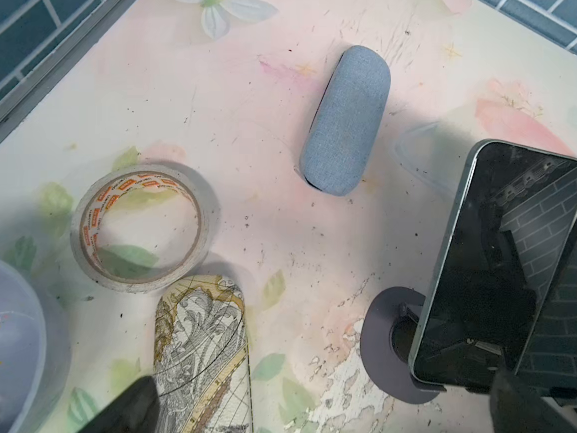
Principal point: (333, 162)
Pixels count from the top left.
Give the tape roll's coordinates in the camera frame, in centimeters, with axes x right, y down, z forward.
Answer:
(-14.2, -1.1, 27.2)
